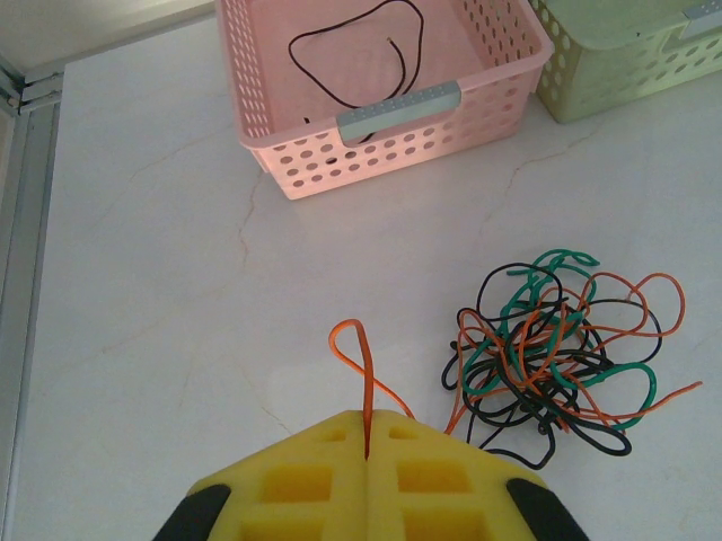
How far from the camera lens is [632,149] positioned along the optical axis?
0.33 m

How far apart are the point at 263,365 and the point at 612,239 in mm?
256

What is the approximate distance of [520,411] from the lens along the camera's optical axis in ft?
0.88

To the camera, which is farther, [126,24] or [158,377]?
[126,24]

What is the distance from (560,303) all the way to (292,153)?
0.647 ft

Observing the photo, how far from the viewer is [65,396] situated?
32.5 centimetres

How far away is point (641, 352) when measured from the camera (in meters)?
0.27

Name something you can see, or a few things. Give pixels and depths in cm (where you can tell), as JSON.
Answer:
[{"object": "pink basket", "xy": [328, 163], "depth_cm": 32.0}, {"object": "orange strand", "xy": [359, 351]}]

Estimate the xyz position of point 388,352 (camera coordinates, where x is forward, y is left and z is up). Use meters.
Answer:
(0.298, -0.018, -0.055)

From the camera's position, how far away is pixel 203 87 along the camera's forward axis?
1.423 ft

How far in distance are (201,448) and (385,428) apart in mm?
255

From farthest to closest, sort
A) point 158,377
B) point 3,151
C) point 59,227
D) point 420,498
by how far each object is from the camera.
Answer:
point 3,151 → point 59,227 → point 158,377 → point 420,498

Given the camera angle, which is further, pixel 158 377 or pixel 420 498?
pixel 158 377

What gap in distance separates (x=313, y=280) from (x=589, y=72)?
23.7 cm

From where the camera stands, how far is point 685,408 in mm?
255

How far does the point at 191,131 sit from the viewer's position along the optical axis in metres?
0.41

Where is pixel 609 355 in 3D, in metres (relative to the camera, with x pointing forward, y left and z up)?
(0.273, -0.154, -0.053)

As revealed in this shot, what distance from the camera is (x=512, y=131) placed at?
0.34m
